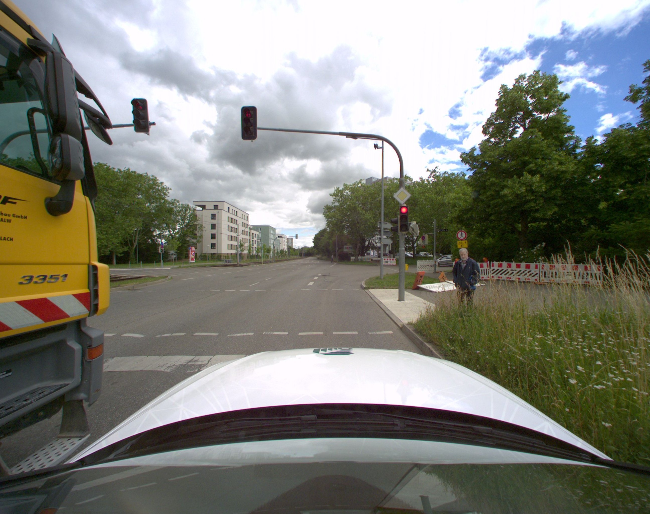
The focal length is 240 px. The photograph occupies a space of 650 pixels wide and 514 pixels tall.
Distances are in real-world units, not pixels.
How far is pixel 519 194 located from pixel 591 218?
404cm

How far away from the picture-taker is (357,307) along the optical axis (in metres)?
7.26

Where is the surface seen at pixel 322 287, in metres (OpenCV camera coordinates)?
(-0.35, 1.51, 11.54)

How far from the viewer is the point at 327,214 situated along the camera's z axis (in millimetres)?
41086

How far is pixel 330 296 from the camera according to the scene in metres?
9.20

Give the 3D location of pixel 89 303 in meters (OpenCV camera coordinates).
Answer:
(-1.69, 0.33, 1.71)

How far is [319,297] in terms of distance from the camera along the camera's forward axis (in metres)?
8.98

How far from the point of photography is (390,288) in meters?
10.9

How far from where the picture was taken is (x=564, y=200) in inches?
484

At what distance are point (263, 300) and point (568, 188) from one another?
16.2m

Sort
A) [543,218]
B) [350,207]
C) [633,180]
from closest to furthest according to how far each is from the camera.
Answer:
[633,180], [543,218], [350,207]

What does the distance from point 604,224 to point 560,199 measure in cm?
225

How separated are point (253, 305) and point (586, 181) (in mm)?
17161

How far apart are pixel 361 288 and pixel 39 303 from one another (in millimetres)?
10373

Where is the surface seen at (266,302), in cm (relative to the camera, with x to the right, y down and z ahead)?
(-209, 155, 811)

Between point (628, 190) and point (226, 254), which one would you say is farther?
point (226, 254)

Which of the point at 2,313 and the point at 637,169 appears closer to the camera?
the point at 2,313

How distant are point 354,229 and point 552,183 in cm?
3232

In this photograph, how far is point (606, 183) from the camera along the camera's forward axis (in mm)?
12398

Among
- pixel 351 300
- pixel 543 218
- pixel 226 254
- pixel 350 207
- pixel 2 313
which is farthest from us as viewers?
pixel 226 254

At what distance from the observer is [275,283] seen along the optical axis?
13584 mm

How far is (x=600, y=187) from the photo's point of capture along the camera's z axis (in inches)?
438

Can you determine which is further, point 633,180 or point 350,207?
point 350,207
